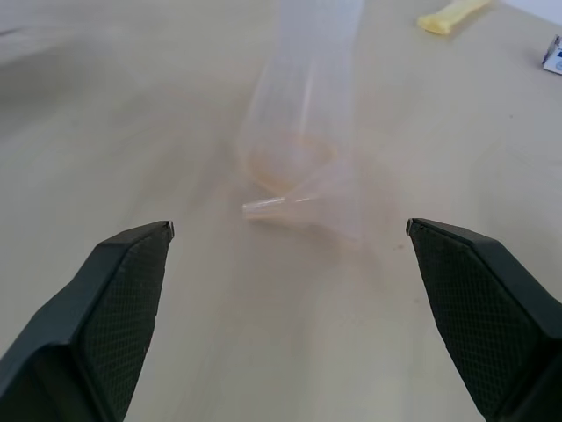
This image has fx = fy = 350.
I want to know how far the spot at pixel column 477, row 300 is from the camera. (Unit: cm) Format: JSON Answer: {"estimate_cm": 7.0}
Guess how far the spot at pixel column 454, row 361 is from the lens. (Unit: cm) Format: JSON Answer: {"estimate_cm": 7.7}
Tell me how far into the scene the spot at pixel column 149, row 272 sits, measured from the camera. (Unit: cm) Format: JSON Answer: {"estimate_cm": 8.3}
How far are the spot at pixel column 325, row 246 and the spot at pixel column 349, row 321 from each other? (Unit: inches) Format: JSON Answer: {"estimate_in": 2.0}
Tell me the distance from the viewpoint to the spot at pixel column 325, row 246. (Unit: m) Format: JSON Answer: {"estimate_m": 0.228}
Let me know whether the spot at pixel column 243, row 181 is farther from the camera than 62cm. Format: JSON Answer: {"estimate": false}
